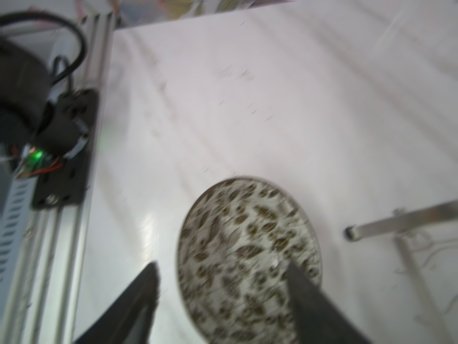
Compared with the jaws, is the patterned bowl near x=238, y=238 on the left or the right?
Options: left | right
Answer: right
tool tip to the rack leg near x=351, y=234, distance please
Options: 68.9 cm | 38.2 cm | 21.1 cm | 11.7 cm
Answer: 21.1 cm
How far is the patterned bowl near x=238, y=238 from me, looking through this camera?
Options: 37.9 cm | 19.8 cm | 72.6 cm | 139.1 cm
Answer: 19.8 cm
